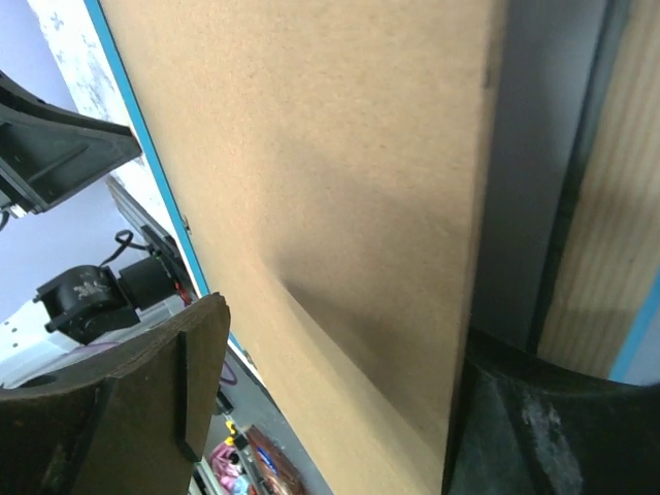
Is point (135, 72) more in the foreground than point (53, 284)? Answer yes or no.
Yes
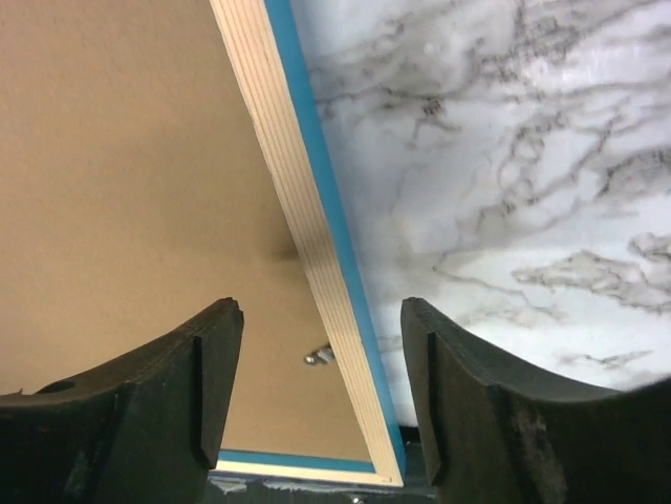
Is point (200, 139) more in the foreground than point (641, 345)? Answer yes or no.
Yes
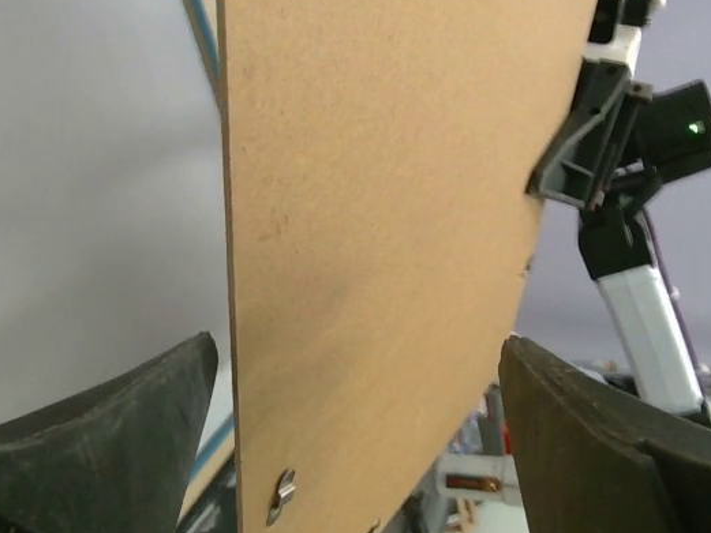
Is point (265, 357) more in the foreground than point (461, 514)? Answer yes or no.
Yes
